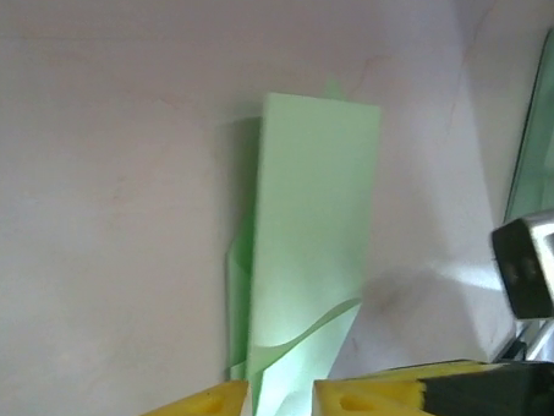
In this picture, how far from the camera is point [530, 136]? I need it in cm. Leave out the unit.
42.4
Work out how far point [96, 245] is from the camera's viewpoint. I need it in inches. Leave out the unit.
5.6
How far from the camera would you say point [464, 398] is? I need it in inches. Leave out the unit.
6.1
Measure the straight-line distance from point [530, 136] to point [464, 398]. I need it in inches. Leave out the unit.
13.3
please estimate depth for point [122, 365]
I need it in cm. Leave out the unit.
15.2
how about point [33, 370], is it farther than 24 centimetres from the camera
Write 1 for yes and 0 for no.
0
